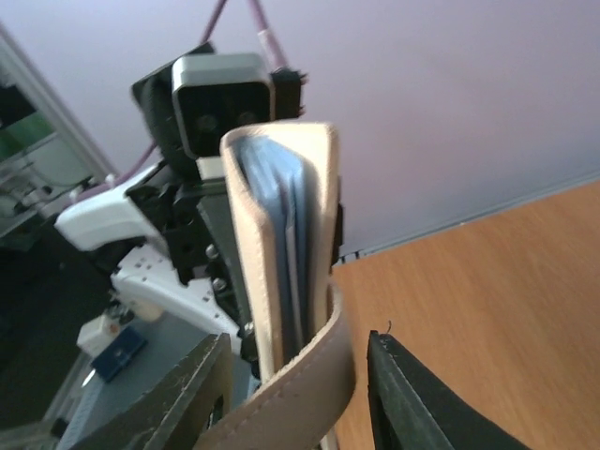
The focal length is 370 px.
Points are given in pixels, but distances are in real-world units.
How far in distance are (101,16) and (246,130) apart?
1.852ft

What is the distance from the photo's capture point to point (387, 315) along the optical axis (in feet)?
1.889

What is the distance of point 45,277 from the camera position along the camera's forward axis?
3.567 metres

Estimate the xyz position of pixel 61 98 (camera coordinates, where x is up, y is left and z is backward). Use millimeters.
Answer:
(208, 397, -614)

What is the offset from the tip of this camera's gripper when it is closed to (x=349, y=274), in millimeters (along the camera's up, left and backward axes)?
(-62, -95, -589)

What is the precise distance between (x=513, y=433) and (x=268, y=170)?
1.453 ft

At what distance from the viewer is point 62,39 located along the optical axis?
56.2 cm

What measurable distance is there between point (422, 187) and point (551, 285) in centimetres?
28.1

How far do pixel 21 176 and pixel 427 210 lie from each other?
2.731 ft

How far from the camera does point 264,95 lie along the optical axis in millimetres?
162

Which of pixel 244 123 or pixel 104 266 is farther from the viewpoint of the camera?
pixel 104 266

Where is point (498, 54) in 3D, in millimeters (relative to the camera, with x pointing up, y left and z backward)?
(262, -314, -570)

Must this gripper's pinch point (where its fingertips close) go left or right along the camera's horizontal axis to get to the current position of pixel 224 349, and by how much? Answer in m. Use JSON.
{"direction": "left", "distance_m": 0.017}

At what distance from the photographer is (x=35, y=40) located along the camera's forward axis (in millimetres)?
563

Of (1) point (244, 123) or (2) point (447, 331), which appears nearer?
(1) point (244, 123)

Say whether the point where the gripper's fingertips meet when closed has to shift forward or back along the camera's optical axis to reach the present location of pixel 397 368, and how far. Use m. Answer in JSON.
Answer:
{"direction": "back", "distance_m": 0.023}

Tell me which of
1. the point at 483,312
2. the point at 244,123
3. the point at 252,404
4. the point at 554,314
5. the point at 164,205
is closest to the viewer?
the point at 252,404

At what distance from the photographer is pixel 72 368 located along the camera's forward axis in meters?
0.804

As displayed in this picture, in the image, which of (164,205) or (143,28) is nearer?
(164,205)

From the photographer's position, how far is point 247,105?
16.3cm

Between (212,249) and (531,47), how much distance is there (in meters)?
0.618

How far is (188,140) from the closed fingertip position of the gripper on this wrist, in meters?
0.114

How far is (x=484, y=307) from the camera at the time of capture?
1.694 ft

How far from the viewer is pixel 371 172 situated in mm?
691

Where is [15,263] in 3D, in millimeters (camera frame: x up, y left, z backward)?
(-482, 3265, -4223)

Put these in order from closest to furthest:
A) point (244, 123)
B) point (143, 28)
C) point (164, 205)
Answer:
point (244, 123) < point (164, 205) < point (143, 28)

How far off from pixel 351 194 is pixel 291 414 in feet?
2.161
